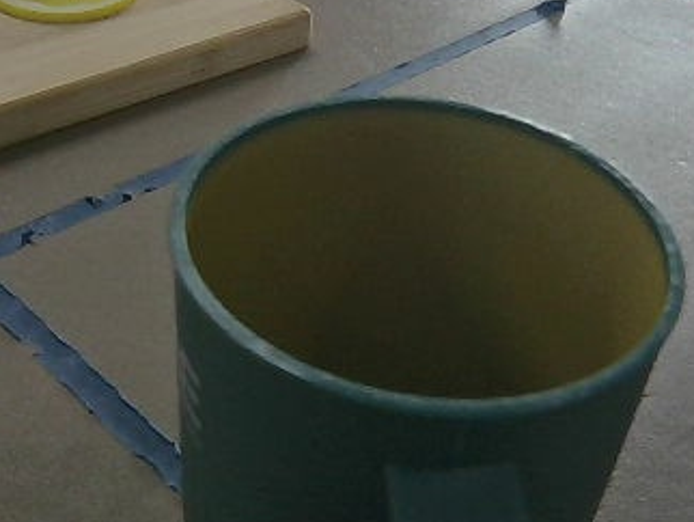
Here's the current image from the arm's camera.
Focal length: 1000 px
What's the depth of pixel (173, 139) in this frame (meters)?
0.356 metres.

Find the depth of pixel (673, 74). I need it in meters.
0.434 metres.

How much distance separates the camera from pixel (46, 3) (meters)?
0.389 metres.

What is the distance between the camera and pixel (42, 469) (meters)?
0.236 metres.

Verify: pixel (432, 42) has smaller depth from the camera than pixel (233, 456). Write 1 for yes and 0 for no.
0

